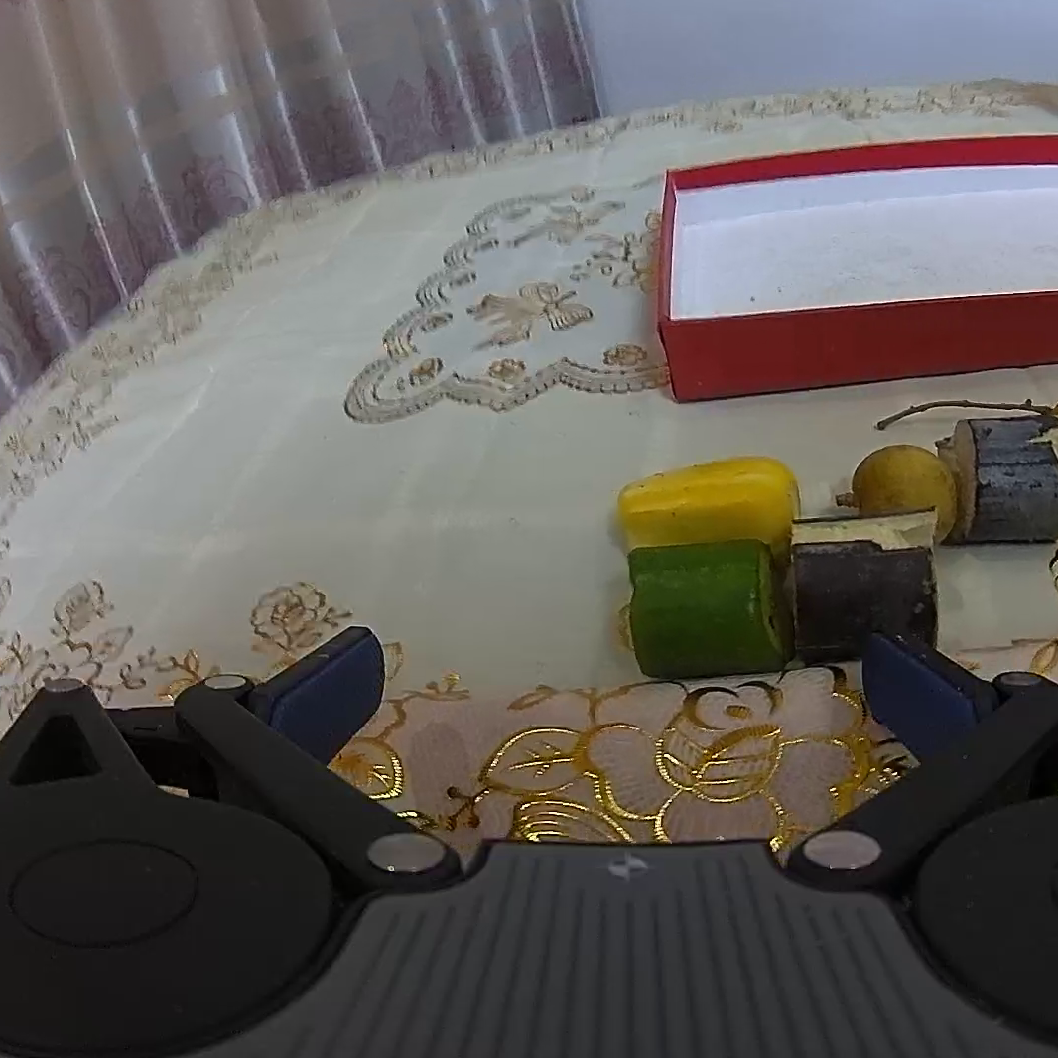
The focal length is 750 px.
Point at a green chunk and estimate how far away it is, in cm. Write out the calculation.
Location: (707, 617)
Edge pixels: (629, 616), (776, 604)
Span in pixels = √((776 − 629)² + (616 − 604)²) = 147 px
Real span ≈ 3.4 cm
Distance from the camera = focal length × real span / span in pixels = 750 × 3.4 / 147 = 17.3 cm
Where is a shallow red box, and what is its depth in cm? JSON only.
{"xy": [866, 263], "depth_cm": 33.5}
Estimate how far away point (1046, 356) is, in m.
0.247
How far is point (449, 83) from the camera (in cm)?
113.1
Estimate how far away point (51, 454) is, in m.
0.368
